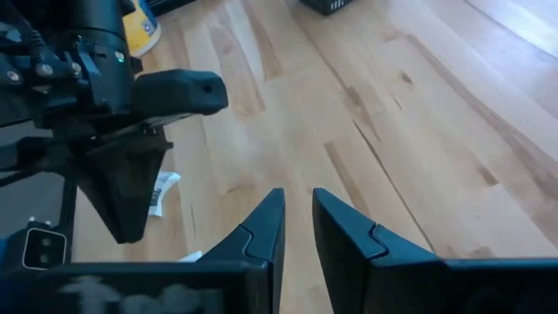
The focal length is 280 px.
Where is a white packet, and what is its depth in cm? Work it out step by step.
Pixel: (167, 178)
Endpoints: (150, 215), (171, 172)
Span in the image = √((171 - 150)² + (215 - 172)²) = 48 px
Real span ≈ 5.5 cm
Depth = focal length · real span / span in the image = 280 · 5.5 / 48 = 32.1 cm
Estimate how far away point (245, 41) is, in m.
0.449
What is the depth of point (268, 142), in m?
0.343
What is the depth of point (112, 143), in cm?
19.3
